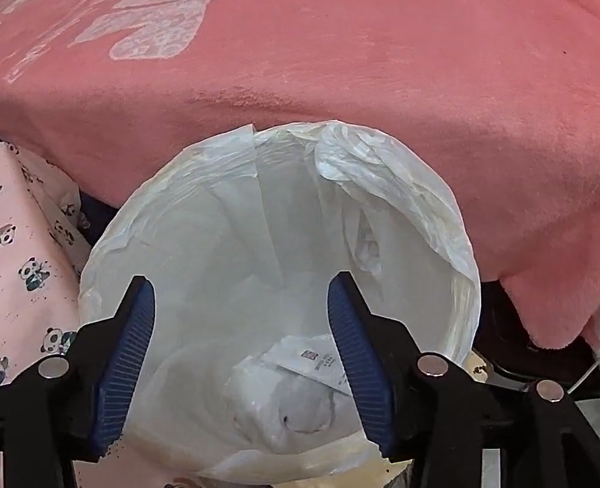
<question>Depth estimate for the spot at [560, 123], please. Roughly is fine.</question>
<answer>25 centimetres</answer>
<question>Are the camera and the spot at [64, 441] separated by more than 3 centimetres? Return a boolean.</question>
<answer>true</answer>
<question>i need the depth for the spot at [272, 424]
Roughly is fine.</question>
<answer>37 centimetres</answer>
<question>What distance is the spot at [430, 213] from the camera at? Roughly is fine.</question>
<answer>25 centimetres</answer>
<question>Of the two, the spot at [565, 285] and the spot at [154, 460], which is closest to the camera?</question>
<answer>the spot at [154, 460]</answer>
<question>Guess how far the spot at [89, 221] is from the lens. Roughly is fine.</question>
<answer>61 centimetres</answer>
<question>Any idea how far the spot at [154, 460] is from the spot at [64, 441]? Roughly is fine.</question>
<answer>16 centimetres</answer>
